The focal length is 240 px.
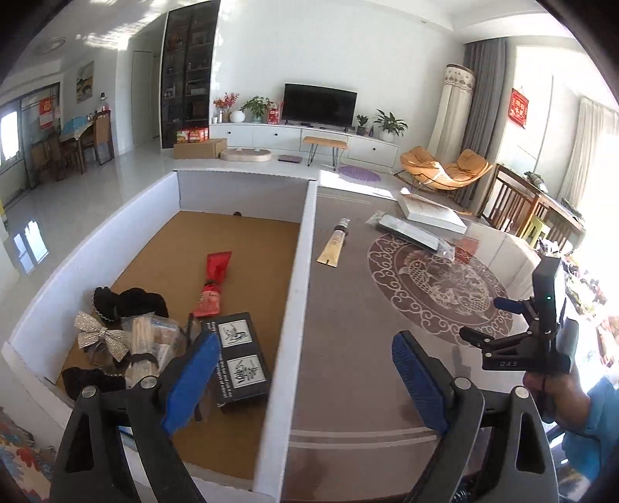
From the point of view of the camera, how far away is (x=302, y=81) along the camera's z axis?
228.0 centimetres

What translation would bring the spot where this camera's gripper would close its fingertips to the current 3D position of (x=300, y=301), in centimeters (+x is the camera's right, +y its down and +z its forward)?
(-0.2, -0.7, 7.1)

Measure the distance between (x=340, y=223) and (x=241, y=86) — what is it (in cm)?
304.8

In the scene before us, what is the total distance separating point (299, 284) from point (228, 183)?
32.9 centimetres

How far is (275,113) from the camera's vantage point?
8.041 feet

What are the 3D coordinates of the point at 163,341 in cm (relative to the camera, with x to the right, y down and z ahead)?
(-15.2, 8.0, 21.9)

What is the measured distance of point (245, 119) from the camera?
2.576 m

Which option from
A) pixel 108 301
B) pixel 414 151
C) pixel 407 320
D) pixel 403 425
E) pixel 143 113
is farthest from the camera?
pixel 143 113

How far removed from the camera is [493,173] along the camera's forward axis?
1816 millimetres

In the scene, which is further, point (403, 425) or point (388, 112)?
point (388, 112)

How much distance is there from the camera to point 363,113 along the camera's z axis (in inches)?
96.69

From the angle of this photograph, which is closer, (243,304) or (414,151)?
(243,304)

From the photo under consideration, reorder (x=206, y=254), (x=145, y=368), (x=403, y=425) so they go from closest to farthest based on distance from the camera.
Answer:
(x=145, y=368) < (x=403, y=425) < (x=206, y=254)

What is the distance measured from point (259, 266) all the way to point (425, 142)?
320.8cm

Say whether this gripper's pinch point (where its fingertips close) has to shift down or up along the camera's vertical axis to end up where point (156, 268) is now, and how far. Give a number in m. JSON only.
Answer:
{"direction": "up", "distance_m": 0.034}

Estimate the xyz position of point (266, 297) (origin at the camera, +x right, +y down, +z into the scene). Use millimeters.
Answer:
(-52, 41, 328)

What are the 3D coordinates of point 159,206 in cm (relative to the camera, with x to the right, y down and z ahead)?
(-28.8, -12.3, 40.2)

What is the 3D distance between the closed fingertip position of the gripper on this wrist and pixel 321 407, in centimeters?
14.3

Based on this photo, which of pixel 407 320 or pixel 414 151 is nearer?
pixel 407 320

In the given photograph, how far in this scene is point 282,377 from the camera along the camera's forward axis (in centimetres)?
15.1

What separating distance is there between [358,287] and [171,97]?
3587 mm

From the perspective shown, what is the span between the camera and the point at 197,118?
8.197ft

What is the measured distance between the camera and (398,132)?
2517 millimetres

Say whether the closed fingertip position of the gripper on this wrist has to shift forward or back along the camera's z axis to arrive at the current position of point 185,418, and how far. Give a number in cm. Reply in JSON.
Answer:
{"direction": "back", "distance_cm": 6.2}

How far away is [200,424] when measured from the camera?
18.3 cm

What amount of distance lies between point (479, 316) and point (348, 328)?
0.263 meters

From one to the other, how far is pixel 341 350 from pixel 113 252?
14.68 inches
